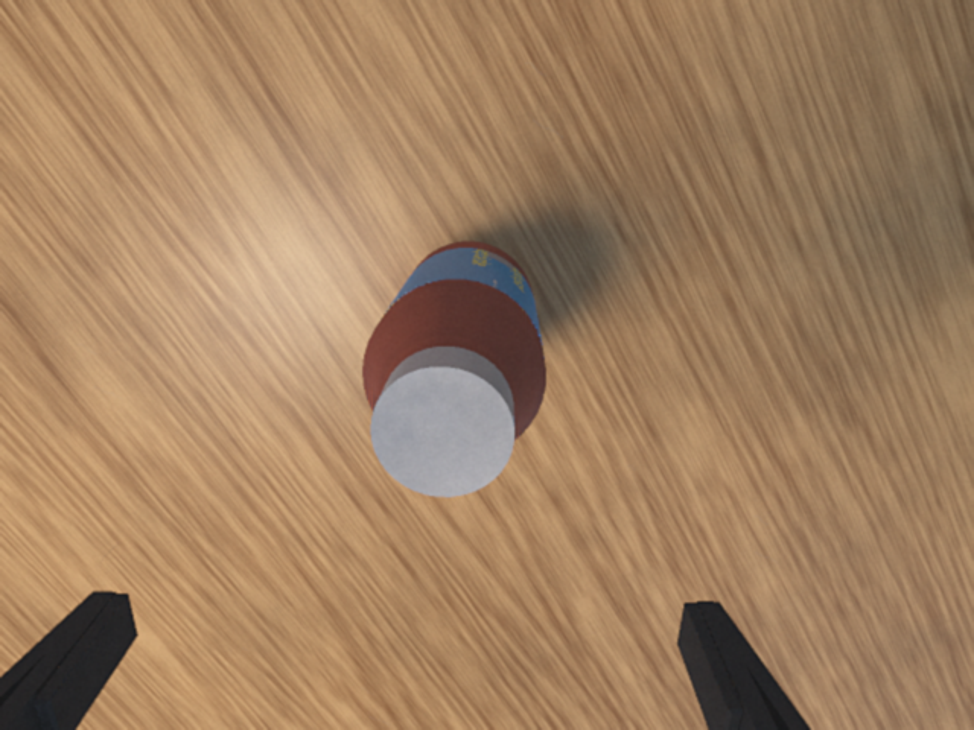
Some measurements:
(1) To get my fingers lined up with point (664, 283), which way and how far do I move sideways? Roughly is fine.
Solution: 3 in to the right
(2) To get my fingers lined up with point (722, 55), which way and how far do I move sideways? Roughly is fine.
Solution: 4 in to the right
(3) To get my fingers lined up with point (25, 241), which way and how far do I move sideways? Roughly is fine.
Solution: 6 in to the left
(4) how much further does the gripper need to advance to be level with the bottle
Roughly is fine.
Solution: 1 in
(5) Check whether the end effector's approach axis comes within 0.9 in of the bottle. (Y/N)
Solution: N
(6) Robot, how far forward along the gripper's axis is point (664, 283) from your fingertips? Roughly is fine.
Solution: 5 in
